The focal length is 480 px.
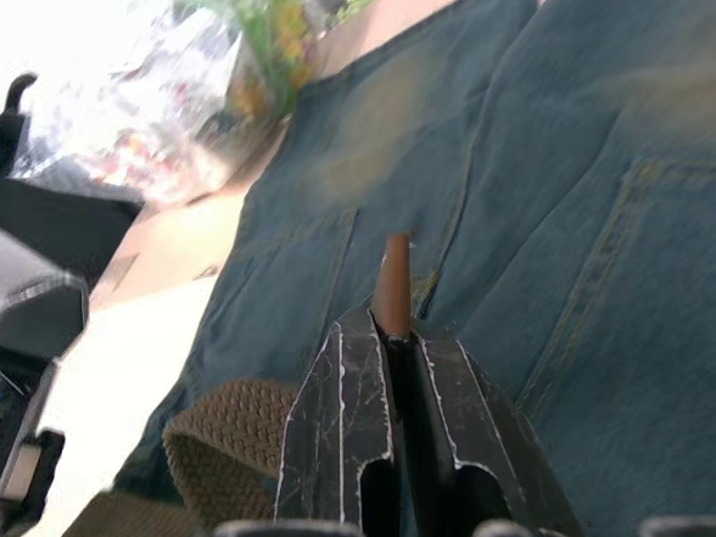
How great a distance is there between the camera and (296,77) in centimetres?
50.0

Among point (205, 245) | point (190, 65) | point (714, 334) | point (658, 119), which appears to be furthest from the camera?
point (205, 245)

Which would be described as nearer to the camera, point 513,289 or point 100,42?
point 513,289

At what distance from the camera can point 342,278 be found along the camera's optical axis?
0.983 feet

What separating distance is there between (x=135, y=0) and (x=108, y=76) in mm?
126

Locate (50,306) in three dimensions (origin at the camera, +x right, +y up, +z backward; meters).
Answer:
(-0.129, -0.016, -0.199)

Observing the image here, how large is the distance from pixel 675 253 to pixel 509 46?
184mm

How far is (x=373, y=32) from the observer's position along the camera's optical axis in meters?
0.496

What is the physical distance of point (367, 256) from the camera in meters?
0.294

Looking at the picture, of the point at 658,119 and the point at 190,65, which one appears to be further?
the point at 190,65

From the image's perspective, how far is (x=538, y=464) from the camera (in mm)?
60

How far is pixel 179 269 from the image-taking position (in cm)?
50.7

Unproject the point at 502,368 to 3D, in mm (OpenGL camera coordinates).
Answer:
(58, -40, -192)

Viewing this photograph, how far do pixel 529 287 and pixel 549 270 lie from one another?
1.1 cm

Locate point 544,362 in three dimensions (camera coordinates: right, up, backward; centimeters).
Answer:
(7.1, -3.6, -18.2)

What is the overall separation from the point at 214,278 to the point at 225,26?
0.227 metres

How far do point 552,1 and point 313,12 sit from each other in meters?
0.299

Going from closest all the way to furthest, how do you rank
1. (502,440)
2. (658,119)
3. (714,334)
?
(502,440)
(714,334)
(658,119)

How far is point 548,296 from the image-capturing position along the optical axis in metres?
0.196

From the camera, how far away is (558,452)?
16.2cm

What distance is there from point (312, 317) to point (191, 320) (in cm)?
16.9

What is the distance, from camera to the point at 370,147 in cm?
36.7
